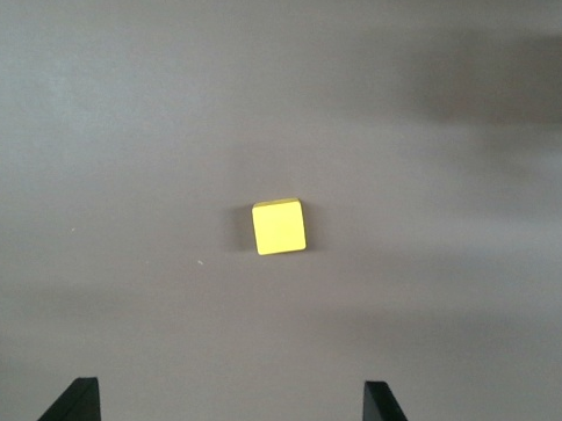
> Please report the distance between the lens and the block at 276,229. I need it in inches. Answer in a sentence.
From the viewpoint of this photo, the block at 276,229 is 18.0 inches away.
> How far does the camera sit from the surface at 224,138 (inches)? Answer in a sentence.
The surface at 224,138 appears at a camera distance of 19.5 inches.
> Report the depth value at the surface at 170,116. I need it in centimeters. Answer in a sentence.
The depth of the surface at 170,116 is 49.2 centimeters.
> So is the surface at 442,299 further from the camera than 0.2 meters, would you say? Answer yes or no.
Yes.
